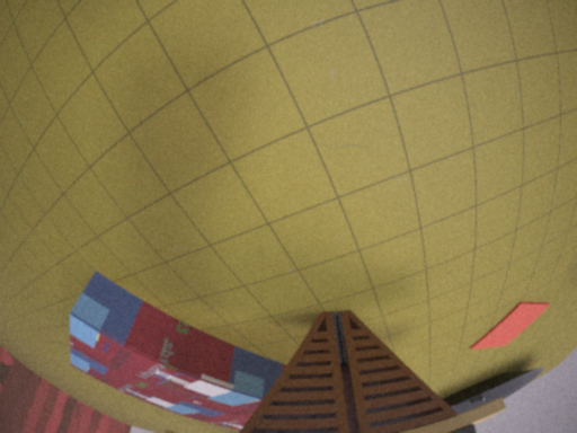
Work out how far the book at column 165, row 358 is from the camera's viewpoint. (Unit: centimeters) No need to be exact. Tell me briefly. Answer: The book at column 165, row 358 sits about 10 centimetres away.
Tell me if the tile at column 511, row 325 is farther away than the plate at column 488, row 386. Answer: Nope.
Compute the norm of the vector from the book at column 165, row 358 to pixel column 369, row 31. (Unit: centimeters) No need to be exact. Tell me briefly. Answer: Best guess: 14 centimetres.
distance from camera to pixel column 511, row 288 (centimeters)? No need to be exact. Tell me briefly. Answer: I'd estimate 11 centimetres.
